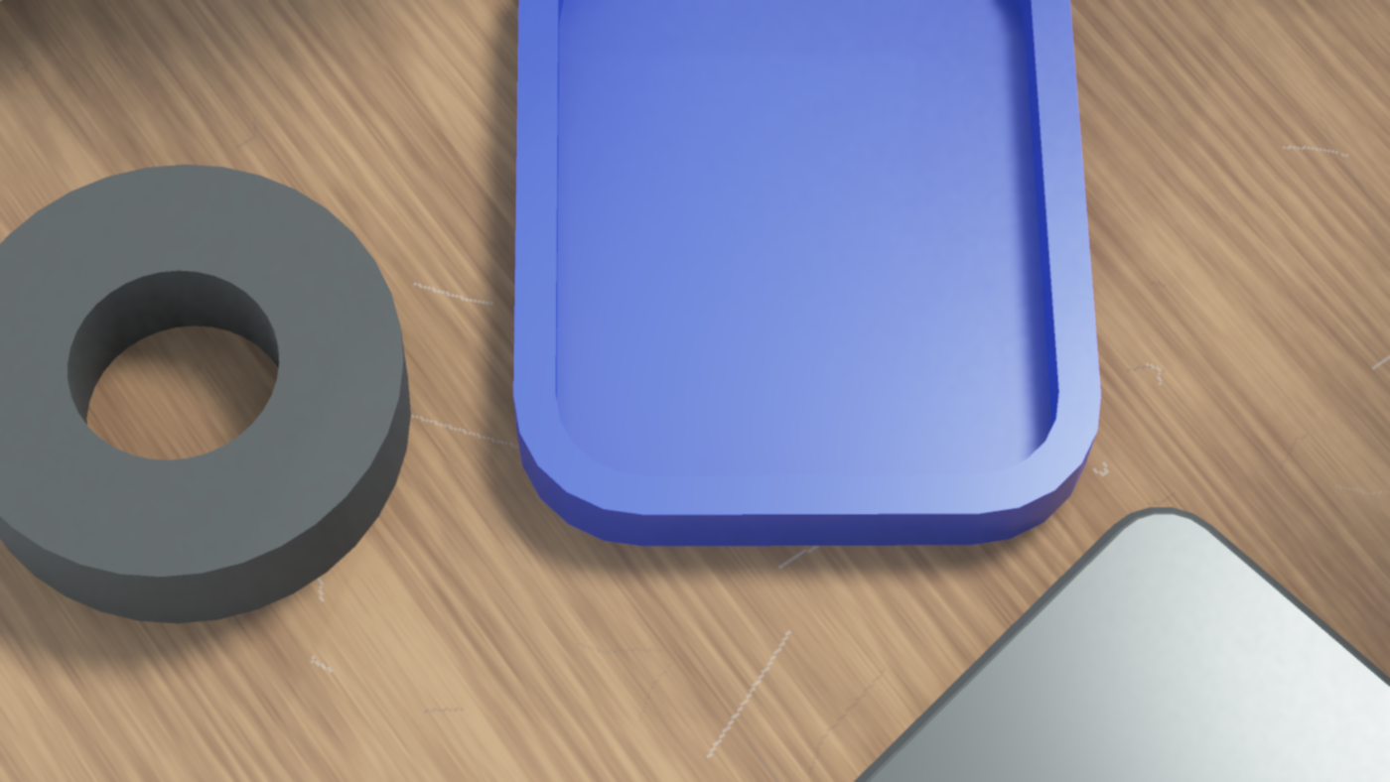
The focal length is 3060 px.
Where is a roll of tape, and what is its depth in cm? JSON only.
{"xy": [239, 491], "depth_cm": 45.6}
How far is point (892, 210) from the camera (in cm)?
49.7
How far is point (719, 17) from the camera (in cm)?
51.2
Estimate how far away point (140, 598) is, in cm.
45.8
